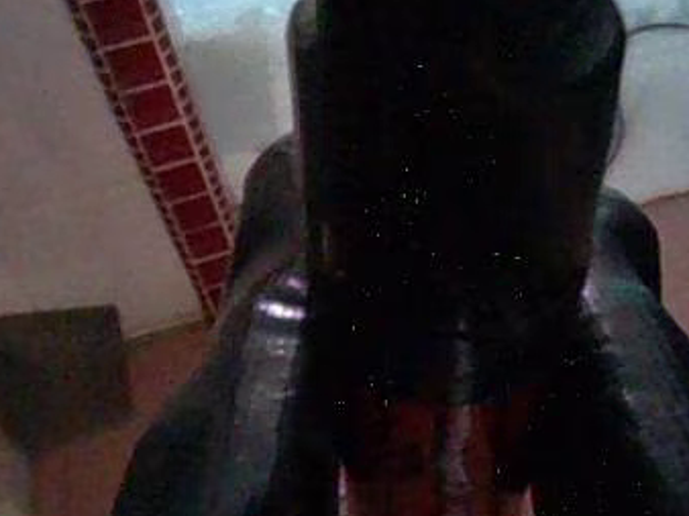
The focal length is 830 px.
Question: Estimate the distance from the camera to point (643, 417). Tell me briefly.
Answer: Somewhere near 0.061 m.

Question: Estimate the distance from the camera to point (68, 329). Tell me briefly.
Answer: Somewhere near 1.021 m.

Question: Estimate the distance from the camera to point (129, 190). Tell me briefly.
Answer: Somewhere near 0.900 m.

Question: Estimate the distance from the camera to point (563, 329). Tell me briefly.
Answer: Somewhere near 0.068 m.

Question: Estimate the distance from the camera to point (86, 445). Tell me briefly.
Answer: Somewhere near 0.981 m.

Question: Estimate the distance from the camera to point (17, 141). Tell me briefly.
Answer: Somewhere near 0.831 m.

